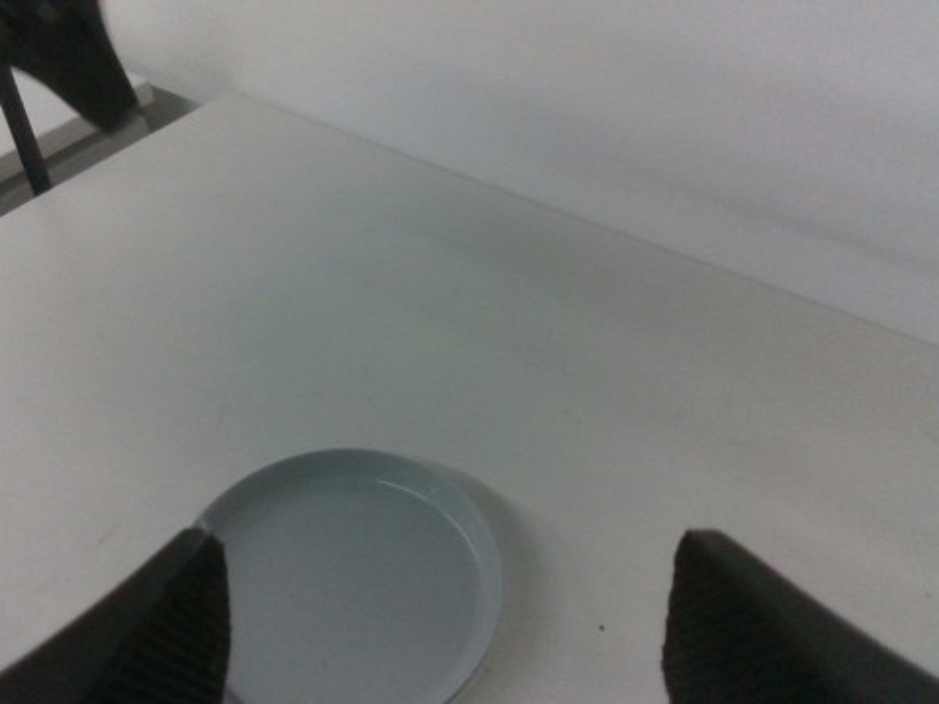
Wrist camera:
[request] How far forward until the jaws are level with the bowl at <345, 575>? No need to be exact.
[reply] roughly 13 in
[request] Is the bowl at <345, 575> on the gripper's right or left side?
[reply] left
